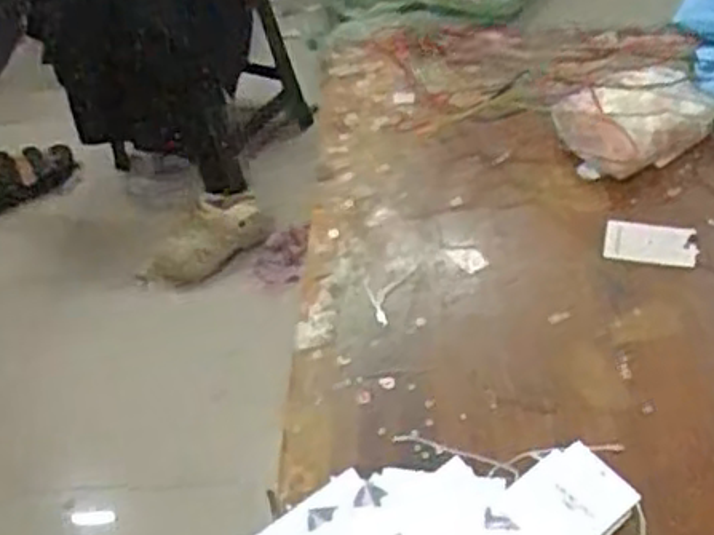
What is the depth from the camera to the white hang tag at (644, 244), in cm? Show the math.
Opposite edges: (603, 239), (699, 250)
Actual size across the view: about 8.8 cm
Size in pixels = sqrt((699 - 603)^2 + (250 - 239)^2) = 97 px
Focal length: about 970 px
Depth = focal length * actual size / size in pixels = 970 * 8.8 / 97 = 88.0 cm
